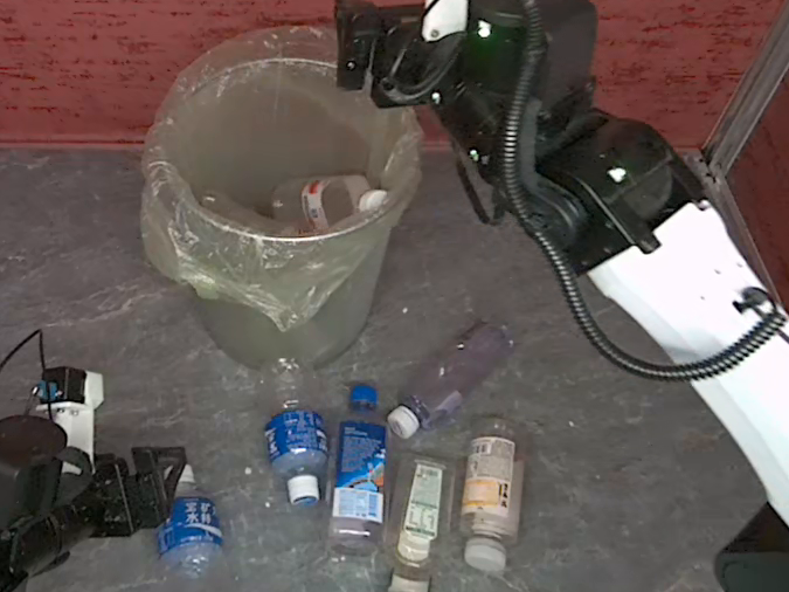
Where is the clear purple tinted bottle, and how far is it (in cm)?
(485, 348), 101.5 cm
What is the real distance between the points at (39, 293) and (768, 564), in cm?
85.2
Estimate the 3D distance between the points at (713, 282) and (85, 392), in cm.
50.9
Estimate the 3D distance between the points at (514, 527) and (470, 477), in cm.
6.3
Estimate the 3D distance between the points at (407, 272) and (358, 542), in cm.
37.8
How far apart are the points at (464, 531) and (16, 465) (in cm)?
48.1
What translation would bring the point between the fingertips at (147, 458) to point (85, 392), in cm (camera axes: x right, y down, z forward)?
-4.3, -7.7, -7.5
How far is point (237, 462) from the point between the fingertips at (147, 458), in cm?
14.9
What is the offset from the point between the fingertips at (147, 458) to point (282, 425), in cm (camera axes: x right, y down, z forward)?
13.0, -1.2, 8.4
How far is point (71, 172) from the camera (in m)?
1.22
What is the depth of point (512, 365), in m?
1.01
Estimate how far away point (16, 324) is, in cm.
104.5
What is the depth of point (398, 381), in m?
1.00
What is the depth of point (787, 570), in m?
0.47
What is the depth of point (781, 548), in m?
0.47
